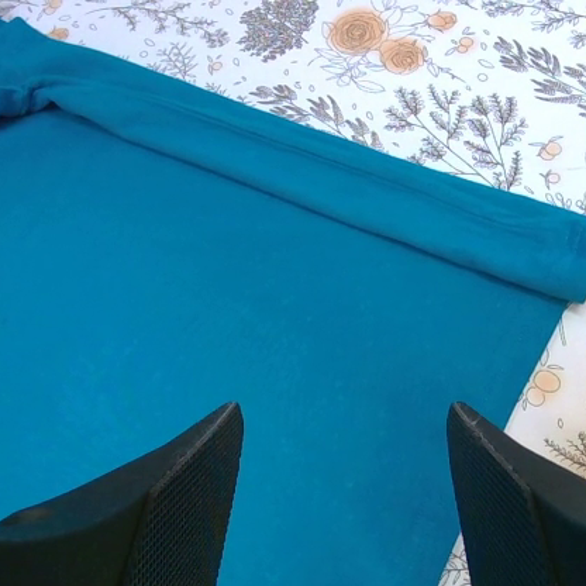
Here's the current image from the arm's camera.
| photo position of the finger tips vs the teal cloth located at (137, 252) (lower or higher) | lower |
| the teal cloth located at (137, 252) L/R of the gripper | left |
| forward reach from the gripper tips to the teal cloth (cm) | 18 |
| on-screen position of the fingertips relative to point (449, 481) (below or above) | above |
